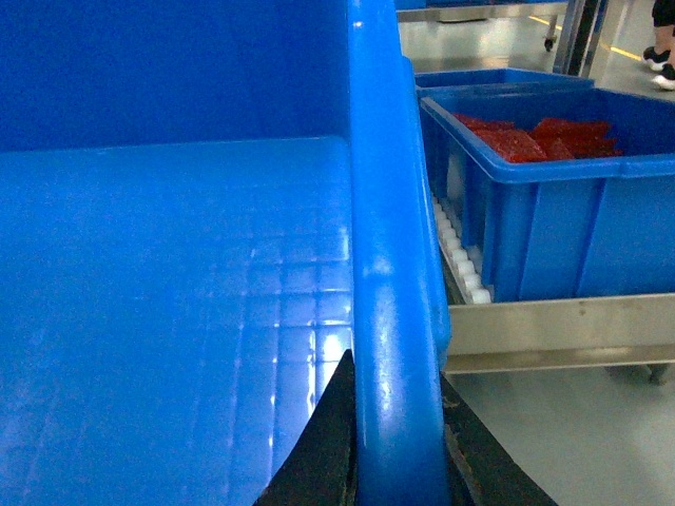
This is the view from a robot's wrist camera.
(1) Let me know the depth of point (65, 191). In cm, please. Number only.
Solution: 30.3
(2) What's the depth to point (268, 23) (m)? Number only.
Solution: 0.246
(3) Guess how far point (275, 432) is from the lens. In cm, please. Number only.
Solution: 22.1
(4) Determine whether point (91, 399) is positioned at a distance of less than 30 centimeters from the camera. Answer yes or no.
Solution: yes
